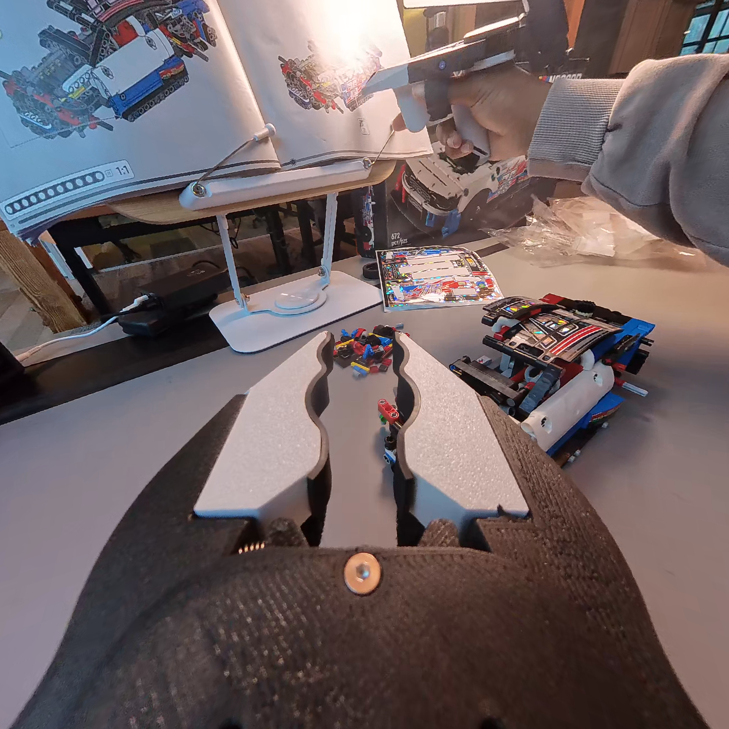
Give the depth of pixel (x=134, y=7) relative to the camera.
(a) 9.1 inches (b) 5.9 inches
a
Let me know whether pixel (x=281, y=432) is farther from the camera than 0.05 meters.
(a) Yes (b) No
a
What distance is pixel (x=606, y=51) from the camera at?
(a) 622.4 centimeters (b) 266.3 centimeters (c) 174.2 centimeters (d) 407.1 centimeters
d
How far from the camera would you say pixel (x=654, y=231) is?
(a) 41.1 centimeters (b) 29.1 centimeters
b
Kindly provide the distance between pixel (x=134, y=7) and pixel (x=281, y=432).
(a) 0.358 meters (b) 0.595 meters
a
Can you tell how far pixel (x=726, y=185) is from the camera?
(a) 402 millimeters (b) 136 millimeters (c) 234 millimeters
c
